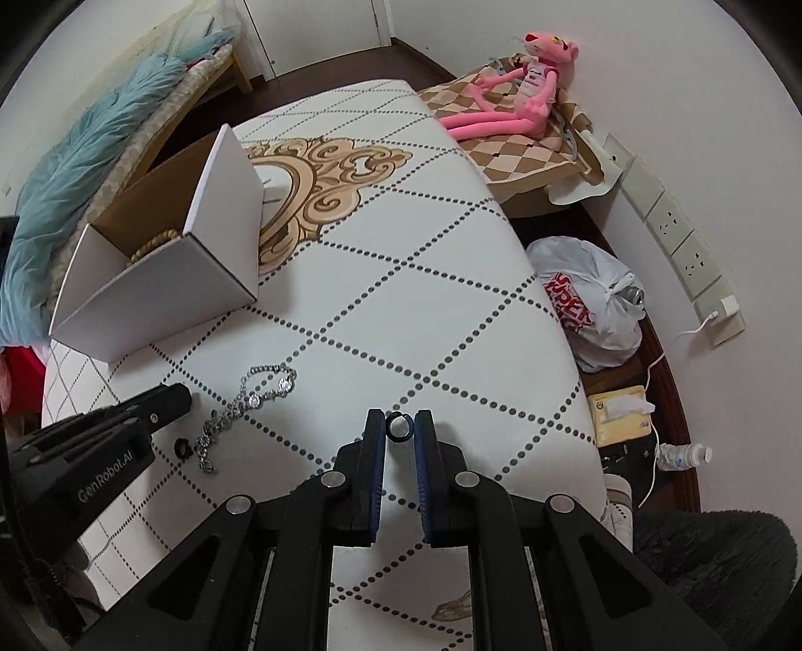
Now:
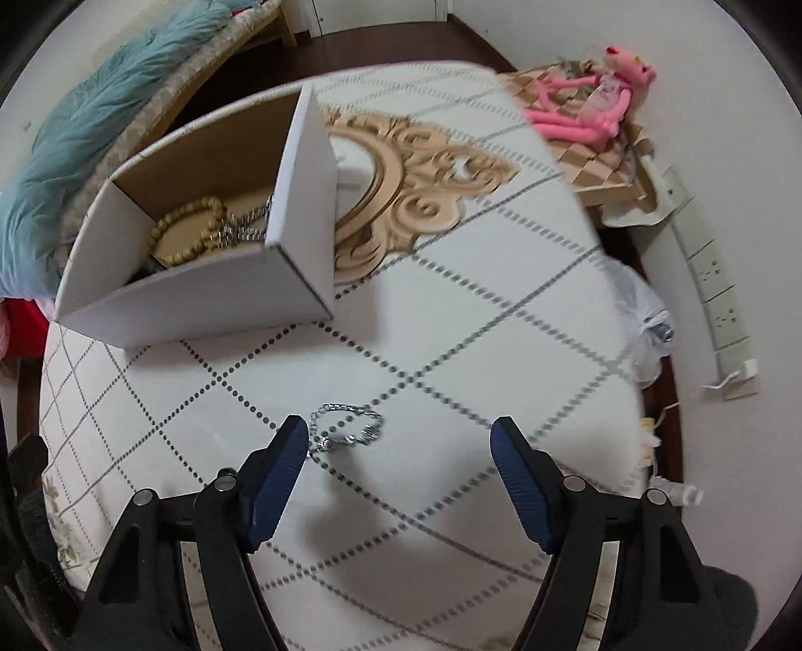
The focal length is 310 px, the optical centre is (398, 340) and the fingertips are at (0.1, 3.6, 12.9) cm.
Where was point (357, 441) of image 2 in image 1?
[276, 395]
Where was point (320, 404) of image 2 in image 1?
[247, 369]
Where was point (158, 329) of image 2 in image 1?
[130, 334]
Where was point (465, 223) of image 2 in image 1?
[362, 206]
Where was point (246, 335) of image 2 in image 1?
[196, 328]
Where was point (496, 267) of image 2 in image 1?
[389, 234]
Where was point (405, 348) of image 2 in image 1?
[311, 312]
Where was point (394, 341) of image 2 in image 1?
[303, 308]
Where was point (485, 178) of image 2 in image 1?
[382, 167]
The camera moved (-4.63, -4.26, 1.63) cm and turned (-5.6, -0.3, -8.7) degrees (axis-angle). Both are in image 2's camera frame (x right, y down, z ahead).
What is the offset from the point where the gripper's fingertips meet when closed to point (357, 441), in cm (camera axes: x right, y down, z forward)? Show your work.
Same point in image 1: (276, 395)
Lens distortion: small
With the camera's turn undone = (276, 395) rotated by (5.6, 0.3, 8.7) degrees = (274, 346)
Parallax in y = 346 - 441 = -95 px
Pixels from centre = 346 - 340 = 6 px
Depth = (focal length * move down - pixels from centre * move ahead) / parallax = (310 * (-4.26) - 6 * 1.63) / (-95) = (-1320.6 - 9.78) / (-95) = -1330.38 / (-95) = 14.0 cm
Right of the camera ≈ -1.9 cm
Down from the camera ≈ 4.8 cm
Offset = (right, down, depth) - fingertips = (-1.9, 4.8, 14.0) - (0.1, 3.6, 12.9) = (-2.0, 1.2, 1.1) cm
Between the fingers? maybe
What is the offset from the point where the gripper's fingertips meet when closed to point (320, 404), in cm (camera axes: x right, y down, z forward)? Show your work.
Same point in image 1: (247, 369)
Lens distortion: small
With the camera's turn undone = (247, 369) rotated by (5.6, 0.3, 8.7) degrees = (249, 316)
Parallax in y = 316 - 404 = -88 px
Pixels from centre = 316 - 340 = -24 px
Depth = (focal length * move down - pixels from centre * move ahead) / parallax = (310 * (-4.26) - (-24) * 1.63) / (-88) = (-1320.6 - (-39.12)) / (-88) = -1281.48 / (-88) = 14.6 cm
Right of the camera ≈ -3.8 cm
Down from the camera ≈ 3.1 cm
Offset = (right, down, depth) - fingertips = (-3.8, 3.1, 14.6) - (0.1, 3.6, 12.9) = (-3.9, -0.5, 1.7) cm
Between the fingers? no
